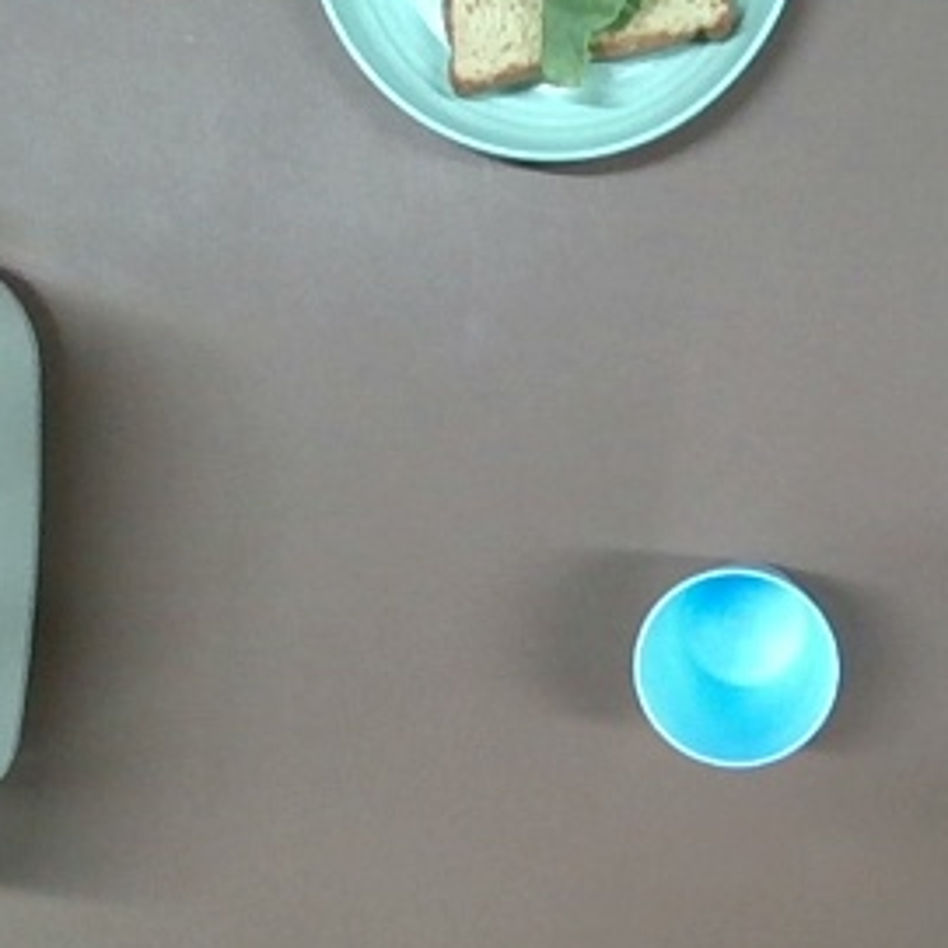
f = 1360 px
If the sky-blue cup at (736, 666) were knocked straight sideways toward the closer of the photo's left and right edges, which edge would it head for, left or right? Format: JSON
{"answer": "right"}
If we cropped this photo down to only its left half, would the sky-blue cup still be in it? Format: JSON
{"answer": "no"}
